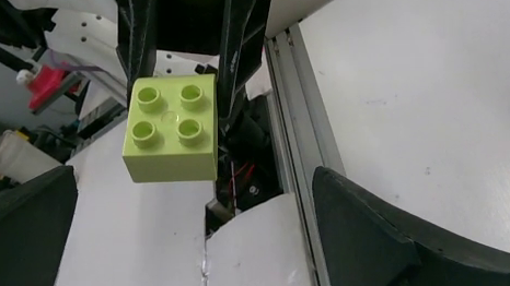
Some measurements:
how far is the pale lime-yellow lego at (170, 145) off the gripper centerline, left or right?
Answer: 0.8 centimetres to the left
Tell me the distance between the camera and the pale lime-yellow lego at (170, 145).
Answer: 14.8 centimetres
